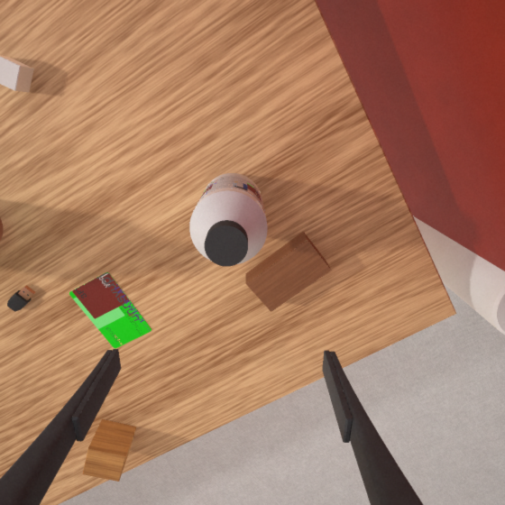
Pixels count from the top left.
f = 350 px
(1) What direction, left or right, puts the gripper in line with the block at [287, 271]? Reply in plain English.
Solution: The block at [287, 271] is positioned to the gripper's right.
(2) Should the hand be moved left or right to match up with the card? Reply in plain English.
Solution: To grasp the card, the jaws have to slide left.
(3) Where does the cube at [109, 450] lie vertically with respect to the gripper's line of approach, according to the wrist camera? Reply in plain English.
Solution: The up/down move of the end effector in its own frame that lines it up with the cube at [109, 450] is 0.288 metres down.
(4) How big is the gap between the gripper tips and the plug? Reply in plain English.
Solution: Straight-line range from the fingertips to the plug: 0.347 metres.
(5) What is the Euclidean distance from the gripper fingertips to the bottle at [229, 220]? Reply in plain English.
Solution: The distance separating the bottle at [229, 220] from the fingertips is 0.132 metres.
